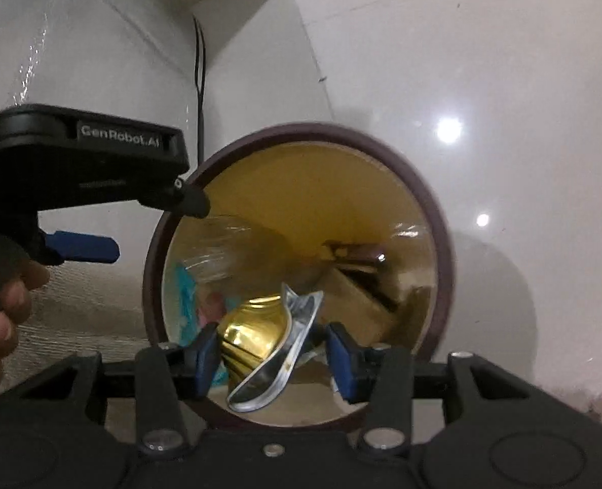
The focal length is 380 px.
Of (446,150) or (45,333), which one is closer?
(45,333)

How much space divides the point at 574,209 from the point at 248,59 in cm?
67.0

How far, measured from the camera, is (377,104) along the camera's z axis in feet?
1.948

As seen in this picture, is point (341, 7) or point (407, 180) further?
point (341, 7)

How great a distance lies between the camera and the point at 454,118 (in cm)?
54.1

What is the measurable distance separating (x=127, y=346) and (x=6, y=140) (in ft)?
1.116

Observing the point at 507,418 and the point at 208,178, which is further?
the point at 208,178

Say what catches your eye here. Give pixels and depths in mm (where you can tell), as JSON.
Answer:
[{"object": "crushed gold can", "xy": [263, 342], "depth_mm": 127}, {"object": "clear plastic bottle", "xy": [218, 246]}]

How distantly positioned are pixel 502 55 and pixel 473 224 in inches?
12.84

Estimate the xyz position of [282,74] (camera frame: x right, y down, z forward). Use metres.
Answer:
(-0.032, -0.329, 0.679)

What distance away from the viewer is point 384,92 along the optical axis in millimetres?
596

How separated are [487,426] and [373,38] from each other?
723mm

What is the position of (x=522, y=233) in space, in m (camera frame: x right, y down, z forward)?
(0.311, -0.014, 0.463)

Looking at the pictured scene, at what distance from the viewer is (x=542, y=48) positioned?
0.513 meters

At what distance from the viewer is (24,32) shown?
0.988 feet

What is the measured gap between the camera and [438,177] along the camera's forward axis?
528 mm

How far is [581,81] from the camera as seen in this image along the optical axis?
0.475 m

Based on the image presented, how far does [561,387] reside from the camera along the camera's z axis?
387mm
